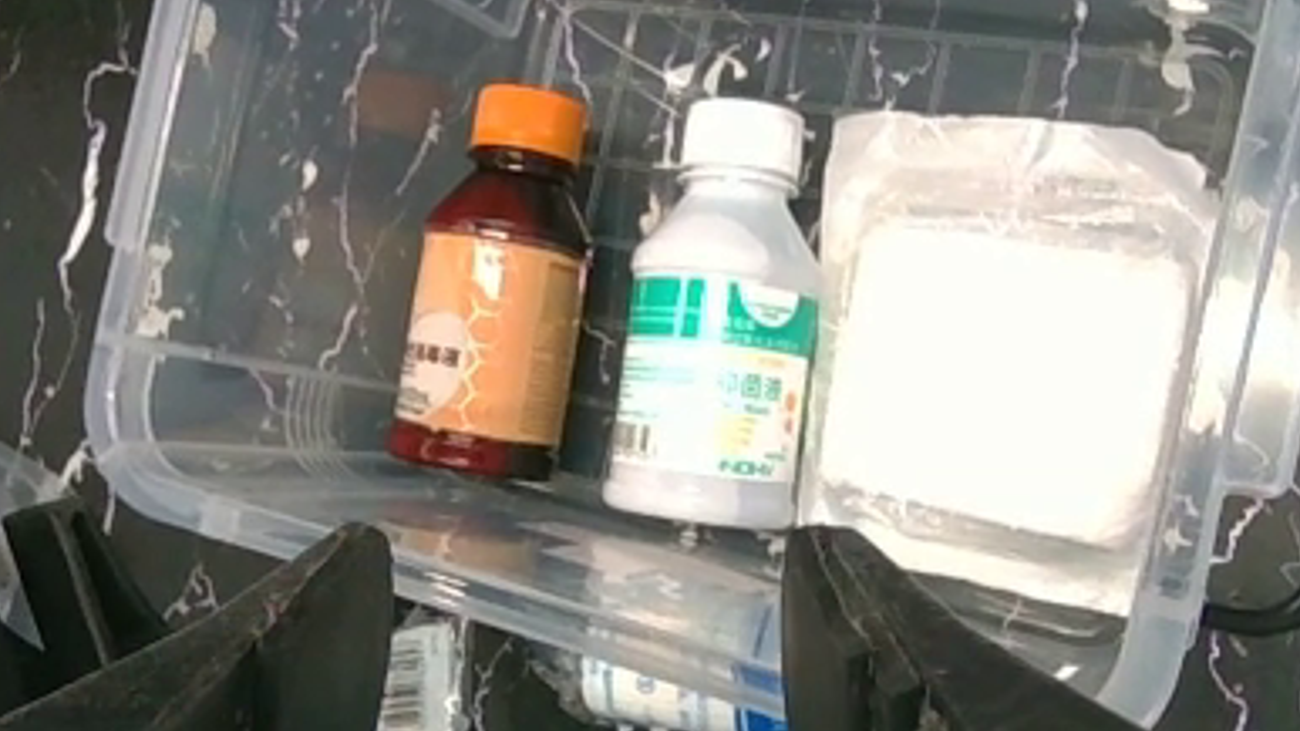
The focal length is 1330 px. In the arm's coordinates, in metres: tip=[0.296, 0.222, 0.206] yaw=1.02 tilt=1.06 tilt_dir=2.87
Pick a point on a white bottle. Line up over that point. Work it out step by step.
White bottle: at (725, 284)
Going straight down, the gripper lands at: (945, 552)
Offset right in the image ≈ -0.040 m
Offset up in the image ≈ 0.060 m
Image right, in the arm's axes = (cos(yaw), sin(yaw)) = (cos(1.02), sin(1.02)) = (0.523, 0.852)
Image up, in the arm's axes = (-sin(yaw), cos(yaw)) = (-0.852, 0.523)
Move = offset right · image right + offset up · image up = -0.040 · (0.523, 0.852) + 0.060 · (-0.852, 0.523) = (-0.072, -0.003) m
Target = tip + move = (0.296, 0.222) + (-0.072, -0.003) = (0.224, 0.219) m
Length of the move = √((-0.072)² + (-0.003)²) = 0.072 m
Lined up before the move (within 0.02 m)? 0.072 ≥ 0.02, so no
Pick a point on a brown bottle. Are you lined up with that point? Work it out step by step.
Brown bottle: at (493, 335)
Going straight down, the gripper lands at: (945, 552)
Offset right in the image ≈ -0.102 m
Offset up in the image ≈ 0.053 m
Image right, in the arm's axes = (cos(yaw), sin(yaw)) = (cos(1.02), sin(1.02)) = (0.523, 0.852)
Image up, in the arm's axes = (-sin(yaw), cos(yaw)) = (-0.852, 0.523)
Move = offset right · image right + offset up · image up = -0.102 · (0.523, 0.852) + 0.053 · (-0.852, 0.523) = (-0.099, -0.059) m
Target = tip + move = (0.296, 0.222) + (-0.099, -0.059) = (0.197, 0.163) m
Length of the move = √((-0.099)² + (-0.059)²) = 0.115 m
Lined up (within 0.02 m)? 0.115 ≥ 0.02, so no
